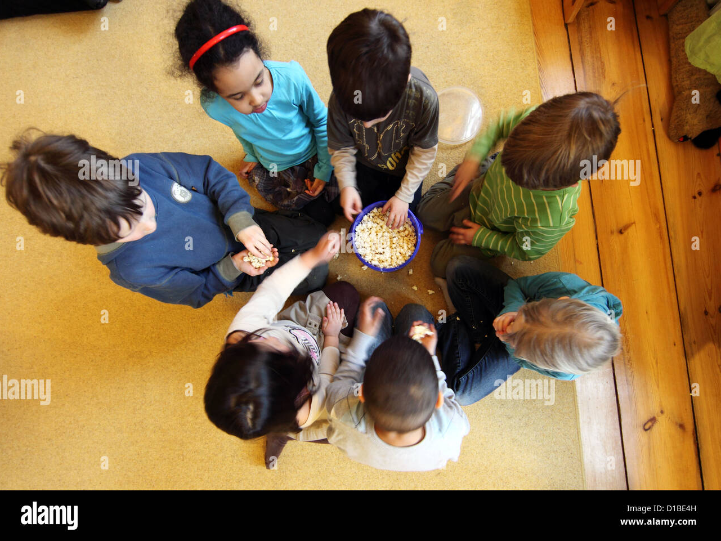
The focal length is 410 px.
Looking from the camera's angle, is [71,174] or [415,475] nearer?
[71,174]

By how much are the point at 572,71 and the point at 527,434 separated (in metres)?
1.42

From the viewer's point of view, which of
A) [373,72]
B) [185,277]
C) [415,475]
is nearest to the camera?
[373,72]

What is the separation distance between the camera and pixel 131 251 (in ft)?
3.43

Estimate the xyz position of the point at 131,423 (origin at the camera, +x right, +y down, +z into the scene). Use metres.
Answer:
(-0.88, 0.59, 1.56)

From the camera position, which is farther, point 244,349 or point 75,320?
point 75,320

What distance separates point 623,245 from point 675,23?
89 cm

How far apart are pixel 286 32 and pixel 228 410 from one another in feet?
5.03

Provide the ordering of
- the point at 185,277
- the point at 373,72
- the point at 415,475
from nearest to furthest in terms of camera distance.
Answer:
the point at 373,72 → the point at 185,277 → the point at 415,475

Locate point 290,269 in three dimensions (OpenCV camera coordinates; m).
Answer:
(-0.21, 0.00, 1.23)

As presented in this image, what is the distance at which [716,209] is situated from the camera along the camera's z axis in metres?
1.52

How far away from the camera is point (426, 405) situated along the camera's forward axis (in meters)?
0.91

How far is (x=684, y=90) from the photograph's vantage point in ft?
4.99

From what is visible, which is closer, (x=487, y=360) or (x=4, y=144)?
(x=487, y=360)

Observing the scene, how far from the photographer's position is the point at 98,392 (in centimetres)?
158

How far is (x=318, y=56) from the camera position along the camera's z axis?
1678 millimetres

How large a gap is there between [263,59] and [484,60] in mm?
993

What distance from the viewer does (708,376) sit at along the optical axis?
1462 millimetres

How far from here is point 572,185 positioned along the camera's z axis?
994mm

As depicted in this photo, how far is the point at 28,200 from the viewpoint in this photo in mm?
851

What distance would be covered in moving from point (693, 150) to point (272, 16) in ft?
5.78

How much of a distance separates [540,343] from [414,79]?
75 cm

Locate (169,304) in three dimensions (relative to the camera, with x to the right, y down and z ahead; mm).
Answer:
(-751, 133, 1595)
